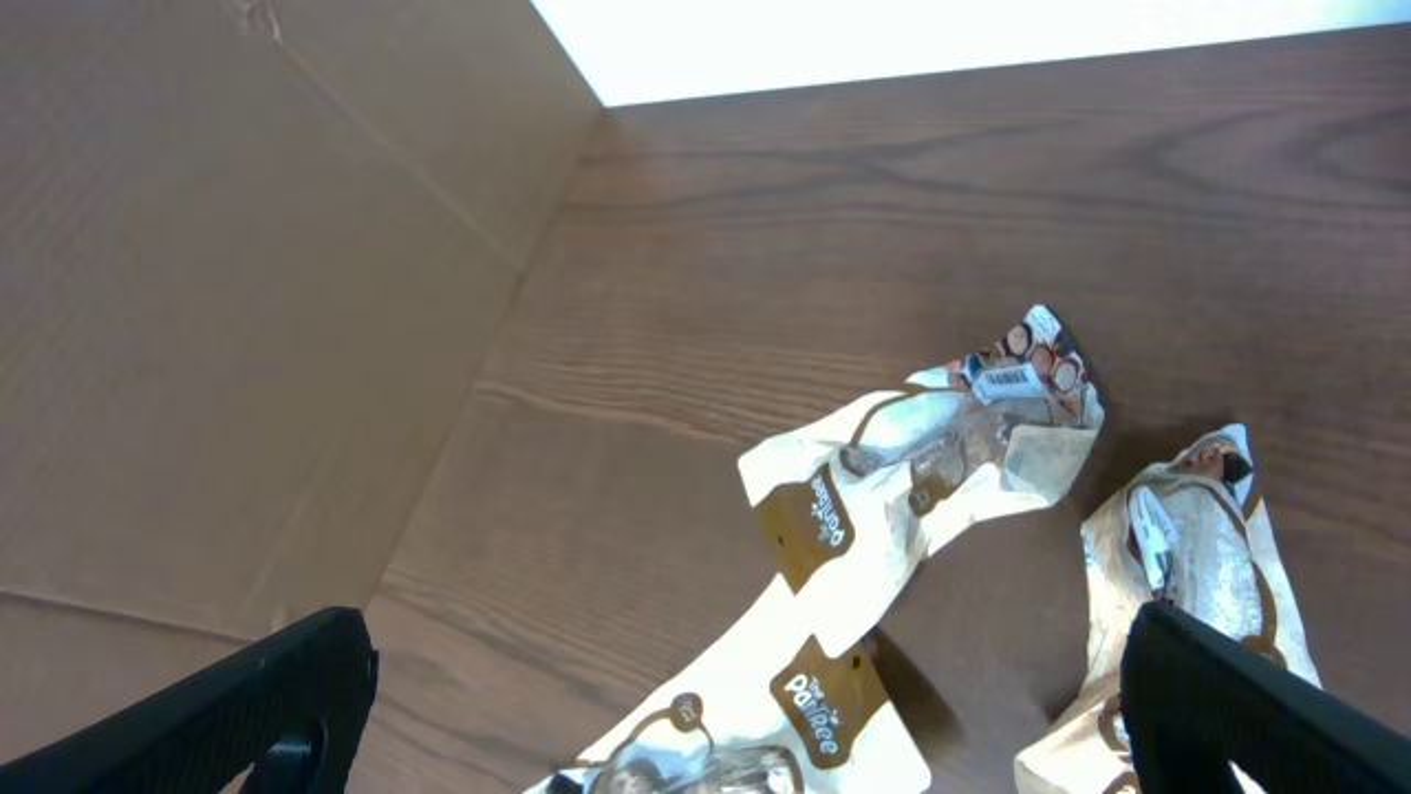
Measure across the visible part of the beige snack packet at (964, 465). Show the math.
Physical span ≈ 20.4 cm
Opposite edges: (779, 558), (1097, 400)
Span in the image = √((1097 - 779)² + (558 - 400)²) = 355 px
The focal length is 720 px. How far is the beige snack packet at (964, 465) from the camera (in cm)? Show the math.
Distance from the camera = focal length × physical span / span in the image = 720 × 20.4 / 355 = 41.4 cm
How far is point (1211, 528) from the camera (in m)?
0.347
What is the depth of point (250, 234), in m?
0.505
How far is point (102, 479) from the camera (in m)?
0.447
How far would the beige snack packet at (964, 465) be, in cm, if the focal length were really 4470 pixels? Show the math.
Distance from the camera = focal length × physical span / span in the image = 4470 × 20.4 / 355 = 256.9 cm
